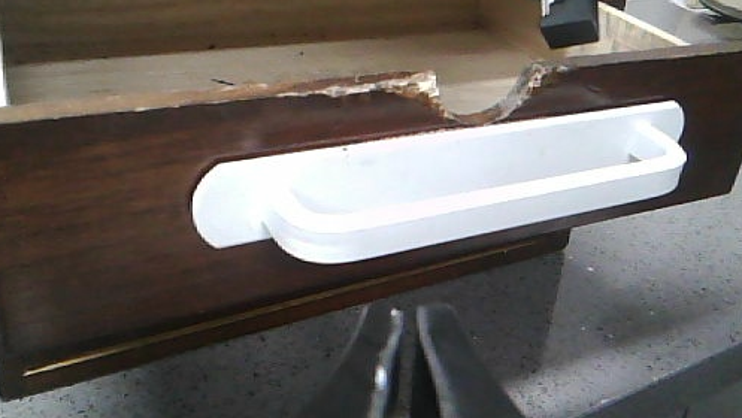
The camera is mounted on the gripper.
how wide the white handle is, in cm?
3.7 cm.
Report the longest visible dimension of the white handle. (in cm)
18.1 cm.
Pick the nearer of the white handle and the open drawer.
The open drawer.
What is the distance between the white handle at column 442, row 181 and the open drawer at column 100, row 226, measured point to point, in cm?
11.0 cm.
